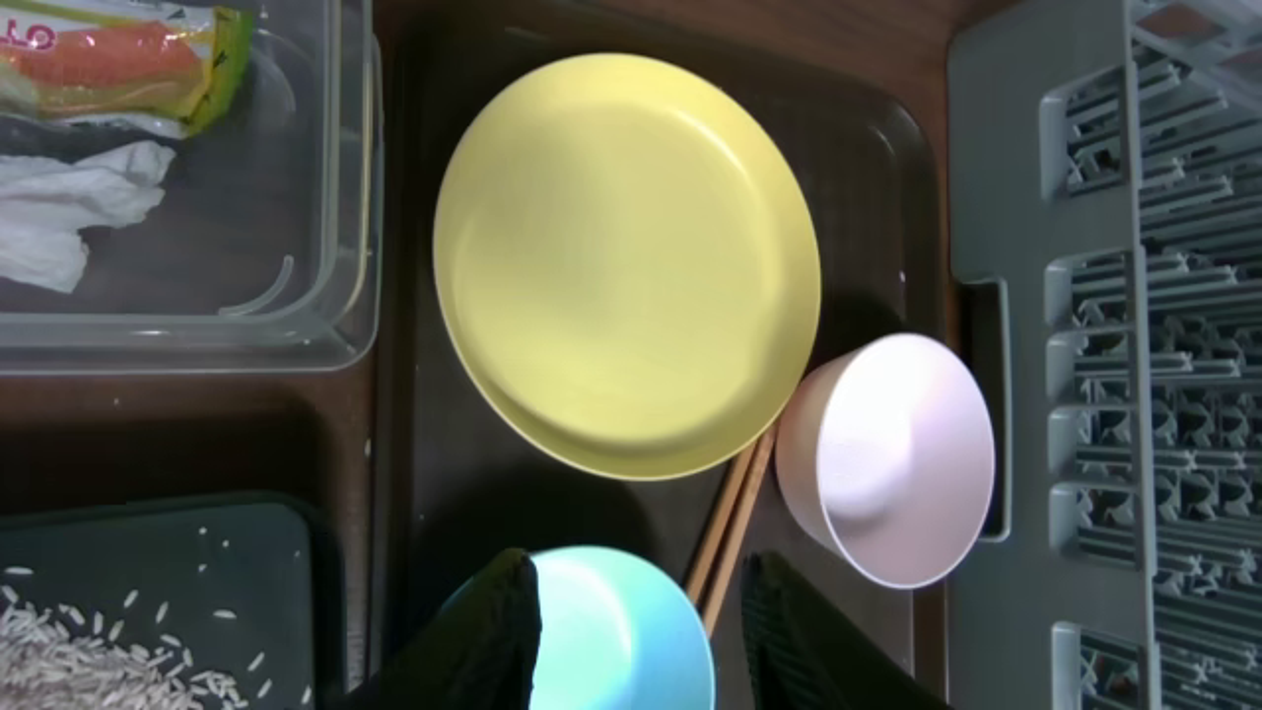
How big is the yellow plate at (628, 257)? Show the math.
Physical size ≈ 18.1 cm
Opposite edges: (627, 56), (627, 478)
Size in pixels = 478 − 56 = 422 px
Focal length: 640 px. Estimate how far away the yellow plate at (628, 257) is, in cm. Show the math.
Distance from the camera = focal length × physical size ÷ size in pixels = 640 × 18.1 ÷ 422 = 27.5 cm
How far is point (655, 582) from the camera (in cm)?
24.4
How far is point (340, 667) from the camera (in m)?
0.231
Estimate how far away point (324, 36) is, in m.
0.241
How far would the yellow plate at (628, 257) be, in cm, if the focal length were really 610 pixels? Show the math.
Distance from the camera = focal length × physical size ÷ size in pixels = 610 × 18.1 ÷ 422 = 26.2 cm
